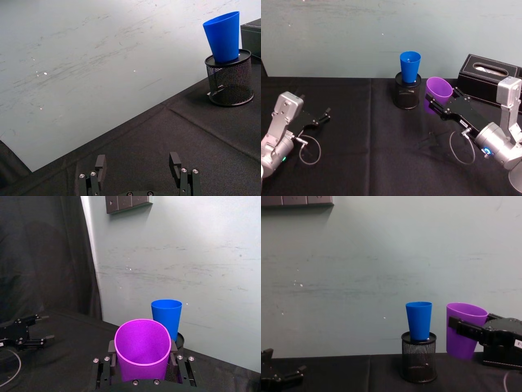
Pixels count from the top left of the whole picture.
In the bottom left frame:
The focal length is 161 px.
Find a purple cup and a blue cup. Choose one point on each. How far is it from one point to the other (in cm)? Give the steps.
Purple cup: pixel (142, 350), depth ≈ 17.7 cm
Blue cup: pixel (166, 316), depth ≈ 30.9 cm
Difference in the image plane ≈ 6.0 cm
Depth difference = 30.9 - 17.7 = 13.2 cm
Distance = sqrt(difference in the image plane^2 + depth difference^2) = sqrt(6.0^2 + 13.2^2) = 14.5 cm
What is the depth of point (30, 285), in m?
0.80
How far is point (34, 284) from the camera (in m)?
0.81
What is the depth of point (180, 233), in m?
0.66
